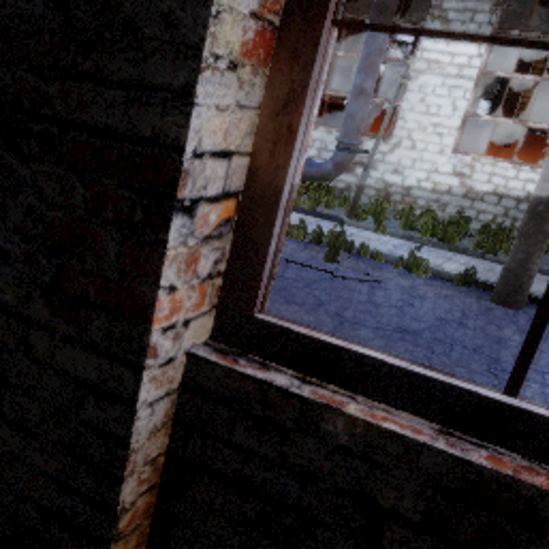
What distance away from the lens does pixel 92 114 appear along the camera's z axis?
143 cm

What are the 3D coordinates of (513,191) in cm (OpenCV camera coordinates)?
(584, -199, 2010)

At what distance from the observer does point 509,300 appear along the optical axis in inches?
466

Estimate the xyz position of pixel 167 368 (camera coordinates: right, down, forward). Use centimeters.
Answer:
(-26, 22, 158)

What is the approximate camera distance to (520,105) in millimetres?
37119

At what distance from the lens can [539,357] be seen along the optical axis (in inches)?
374

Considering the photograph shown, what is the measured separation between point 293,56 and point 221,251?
0.45m

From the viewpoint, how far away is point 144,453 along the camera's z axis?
1600 mm

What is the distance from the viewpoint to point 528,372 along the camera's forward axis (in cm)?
878

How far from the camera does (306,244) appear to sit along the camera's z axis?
13.6 m

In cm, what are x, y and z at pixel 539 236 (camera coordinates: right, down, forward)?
(374, -47, 1160)

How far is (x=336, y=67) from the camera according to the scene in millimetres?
39527

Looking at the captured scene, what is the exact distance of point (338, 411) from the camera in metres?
1.54

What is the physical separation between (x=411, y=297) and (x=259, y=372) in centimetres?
973
